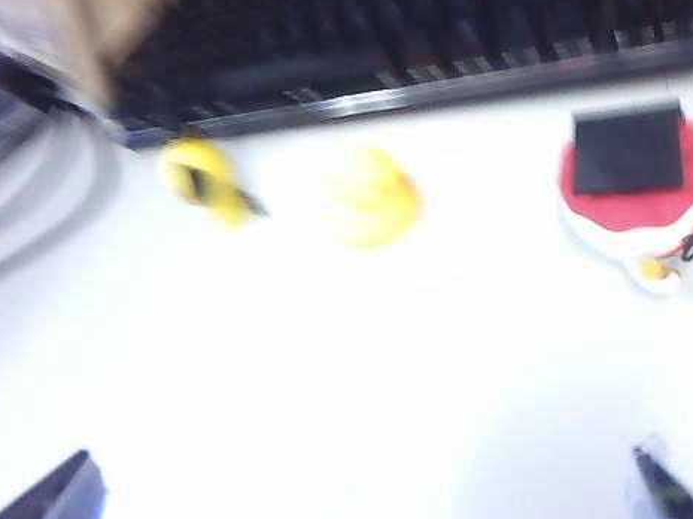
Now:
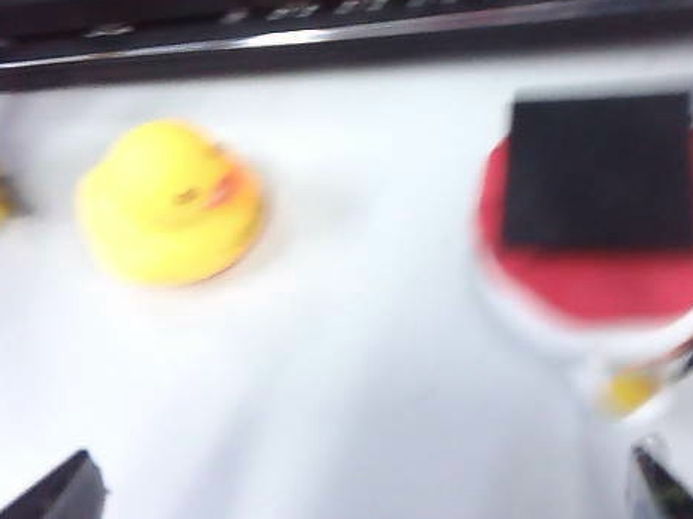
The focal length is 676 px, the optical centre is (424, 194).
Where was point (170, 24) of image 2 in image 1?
[342, 85]
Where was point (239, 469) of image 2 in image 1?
[421, 347]
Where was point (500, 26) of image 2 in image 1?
[562, 72]
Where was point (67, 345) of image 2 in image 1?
[299, 289]
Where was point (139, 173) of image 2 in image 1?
[351, 175]
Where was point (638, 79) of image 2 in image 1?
[657, 100]
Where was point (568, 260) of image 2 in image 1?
[610, 198]
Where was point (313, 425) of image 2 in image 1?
[463, 321]
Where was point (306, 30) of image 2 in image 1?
[434, 83]
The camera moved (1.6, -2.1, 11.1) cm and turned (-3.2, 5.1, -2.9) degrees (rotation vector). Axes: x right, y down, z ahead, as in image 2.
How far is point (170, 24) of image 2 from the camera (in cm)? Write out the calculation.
Same point in image 1: (342, 85)
Lens distortion: small
With the camera's turn undone = (342, 85) rotated by (3.2, -5.1, 2.9) degrees = (286, 38)
Disparity in x = 286 − 170 = 116 px
Pixels from centre = 286 − 424 = -138 px
Depth = (focal length × move right − pixels from centre × move ahead) ÷ disparity = (676 × 1.6 − (-138) × 11.1) ÷ 116 = (1081.6 − (-1531.8)) ÷ 116 = 2613.4 ÷ 116 = 22.5 cm
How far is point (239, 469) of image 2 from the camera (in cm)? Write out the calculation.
Same point in image 1: (421, 347)
Lens distortion: small
With the camera's turn undone = (421, 347) rotated by (3.2, -5.1, 2.9) degrees = (354, 307)
Disparity in y = 307 − 469 = -162 px
Pixels from centre = 307 − 194 = 113 px
Depth = (focal length × move down − pixels from centre × move ahead) ÷ disparity = (676 × (-2.1) − 113 × 11.1) ÷ (-162) = (-1419.6 − 1254.3) ÷ (-162) = -2673.9 ÷ (-162) = 16.5 cm
